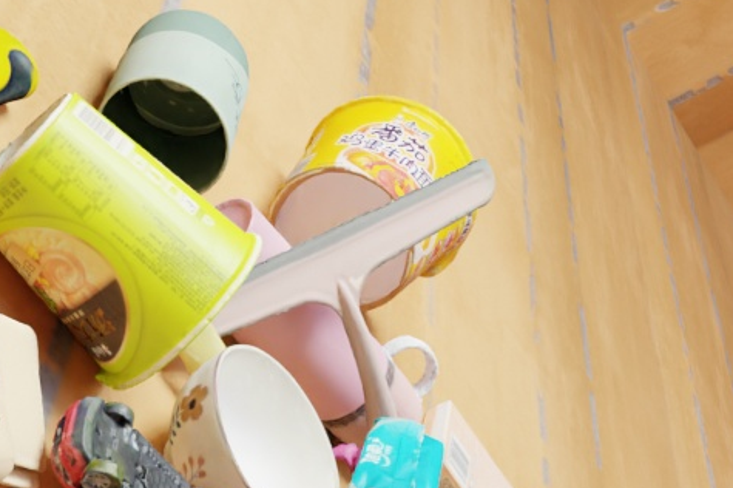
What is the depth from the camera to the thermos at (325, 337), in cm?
90.1
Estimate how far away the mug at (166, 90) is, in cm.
87.8
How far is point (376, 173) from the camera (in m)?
0.946
